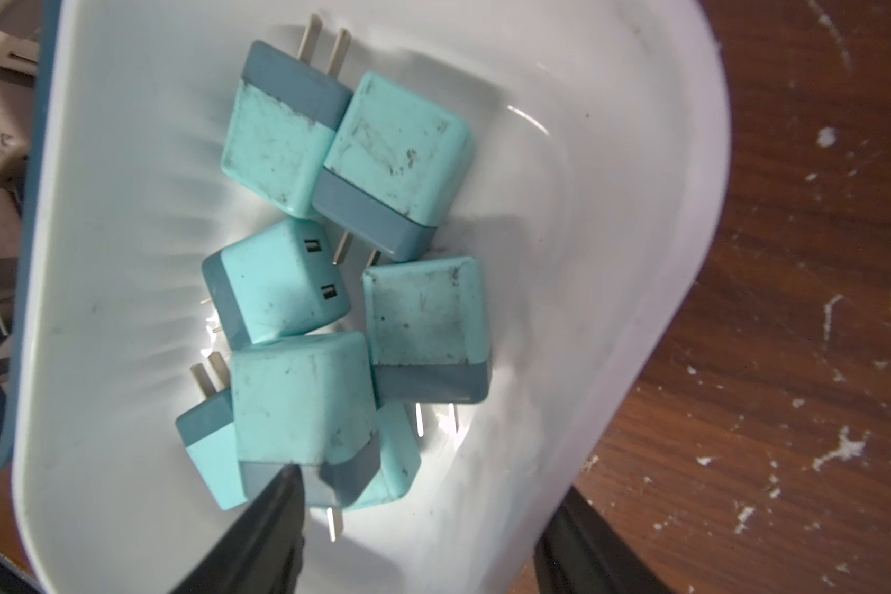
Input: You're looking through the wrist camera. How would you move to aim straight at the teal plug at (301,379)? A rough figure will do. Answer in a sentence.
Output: That's 3 centimetres left and 2 centimetres up.
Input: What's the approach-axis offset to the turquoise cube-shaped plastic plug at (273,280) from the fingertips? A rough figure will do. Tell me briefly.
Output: The turquoise cube-shaped plastic plug at (273,280): 5 centimetres.
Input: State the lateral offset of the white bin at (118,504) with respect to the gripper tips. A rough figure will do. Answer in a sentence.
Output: That's 12 centimetres left.
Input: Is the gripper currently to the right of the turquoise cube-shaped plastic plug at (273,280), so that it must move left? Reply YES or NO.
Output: YES
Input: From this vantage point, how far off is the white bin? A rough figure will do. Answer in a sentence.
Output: The white bin sits about 15 centimetres away.
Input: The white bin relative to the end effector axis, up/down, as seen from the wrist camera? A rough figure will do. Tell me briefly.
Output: Looks like 5 centimetres down.
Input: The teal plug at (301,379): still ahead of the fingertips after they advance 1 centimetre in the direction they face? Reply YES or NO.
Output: YES
